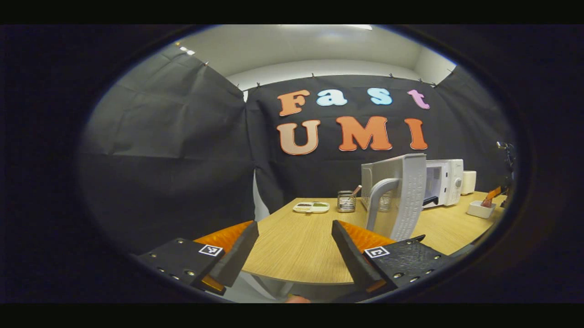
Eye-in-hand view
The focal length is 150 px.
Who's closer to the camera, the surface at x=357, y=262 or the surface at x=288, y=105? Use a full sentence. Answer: Weighing the surface at x=357, y=262 against the surface at x=288, y=105 for camera distance, the nearer is the surface at x=357, y=262.
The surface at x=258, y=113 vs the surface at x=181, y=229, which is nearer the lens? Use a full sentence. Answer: Comparing the surface at x=258, y=113 and the surface at x=181, y=229, the smaller distance from the camera belongs to the surface at x=181, y=229.
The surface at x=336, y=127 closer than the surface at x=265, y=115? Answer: Yes
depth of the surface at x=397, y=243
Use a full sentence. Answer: The distance between the lens and the surface at x=397, y=243 is 0.067 m.
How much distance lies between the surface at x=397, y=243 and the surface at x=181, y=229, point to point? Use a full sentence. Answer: The real-world distance between the surface at x=397, y=243 and the surface at x=181, y=229 is approximately 0.829 m.
